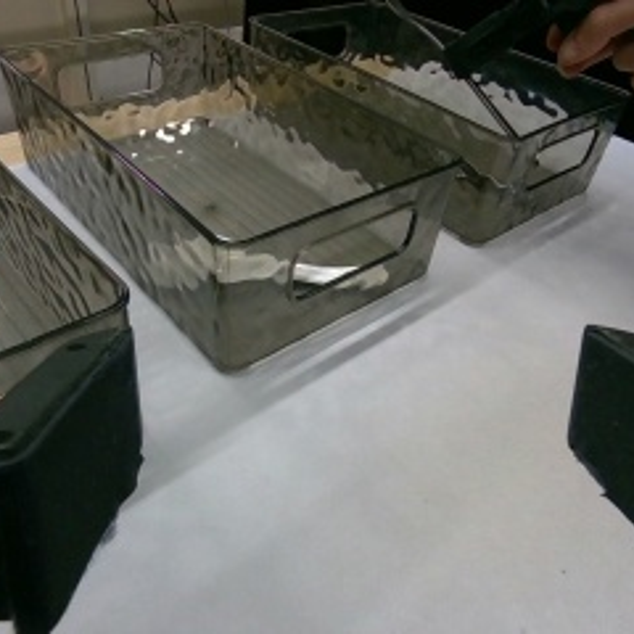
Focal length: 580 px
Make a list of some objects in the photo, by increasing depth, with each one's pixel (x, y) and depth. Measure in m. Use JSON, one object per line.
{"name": "clear gray plastic bin", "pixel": [553, 133], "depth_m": 0.350}
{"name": "clear gray plastic bin", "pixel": [257, 204], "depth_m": 0.390}

